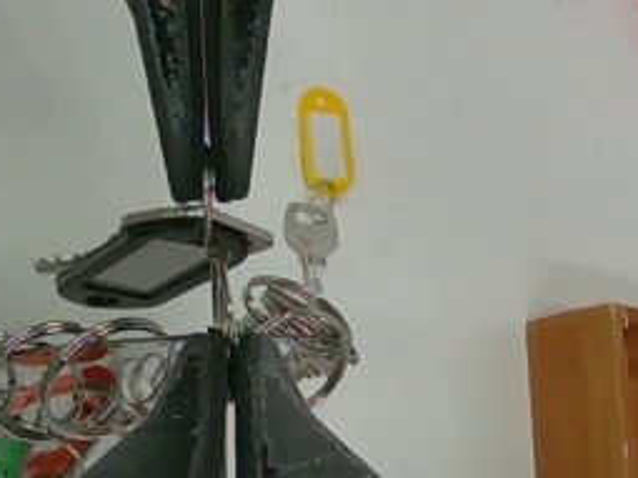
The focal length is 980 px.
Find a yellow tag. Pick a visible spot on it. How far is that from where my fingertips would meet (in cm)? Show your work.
Where the fingertips would meet: pixel (235, 351), depth ≈ 14.9 cm
Yellow tag: pixel (324, 111), depth ≈ 41.2 cm
Ahead = object depth - fingertip depth = 41.2 - 14.9 = 26.3 cm
Right of the fingertips ≈ 3.4 cm
Down from the fingertips ≈ -7.1 cm
Distance = √(ahead² + right² + down²) = √(26.3² + 3.4² + (-7.1)²) = 27.5 cm
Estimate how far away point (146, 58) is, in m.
0.133
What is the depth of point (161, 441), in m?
0.099
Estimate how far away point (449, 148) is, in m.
0.450
